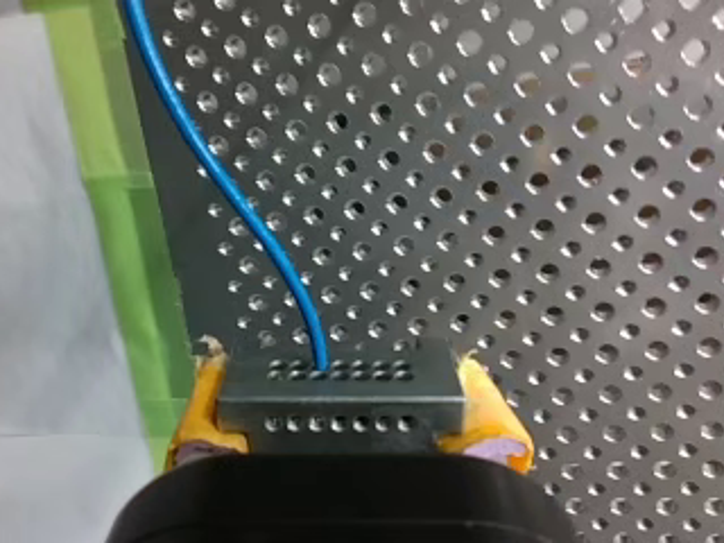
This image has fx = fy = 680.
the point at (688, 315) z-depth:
29 cm
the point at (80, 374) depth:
39 cm
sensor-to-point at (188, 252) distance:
34 cm
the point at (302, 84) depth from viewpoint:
30 cm
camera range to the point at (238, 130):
31 cm
